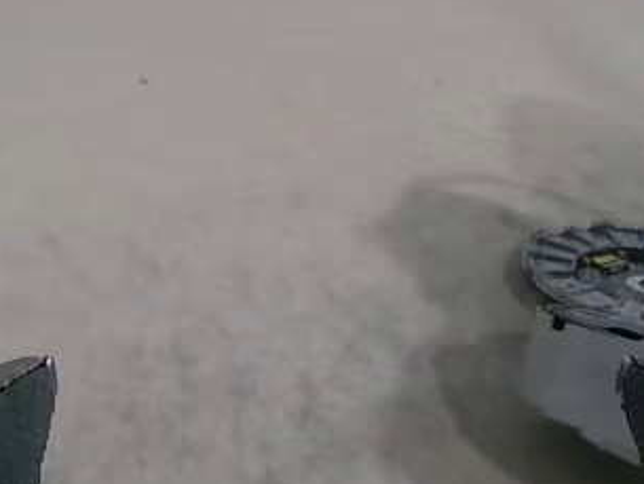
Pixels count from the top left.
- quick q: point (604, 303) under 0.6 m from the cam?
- yes
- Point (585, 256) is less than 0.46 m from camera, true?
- yes
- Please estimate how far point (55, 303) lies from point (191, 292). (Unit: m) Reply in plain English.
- The 3D distance between point (55, 303) and point (191, 292) comes to 0.044 m.
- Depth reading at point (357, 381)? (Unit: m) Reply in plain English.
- The range from the camera to point (357, 381) is 0.249 m.
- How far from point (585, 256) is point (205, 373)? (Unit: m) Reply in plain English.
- The actual distance between point (205, 373) and point (585, 256) is close to 0.141 m.
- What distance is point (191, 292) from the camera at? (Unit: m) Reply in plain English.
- From where the picture was taken, point (191, 292) is about 0.275 m away.
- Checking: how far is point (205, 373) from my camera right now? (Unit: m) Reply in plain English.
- From the lens, point (205, 373) is about 0.243 m away.
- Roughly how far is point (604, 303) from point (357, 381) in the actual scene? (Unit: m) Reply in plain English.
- The Euclidean distance from point (604, 303) to point (357, 381) measures 0.083 m.
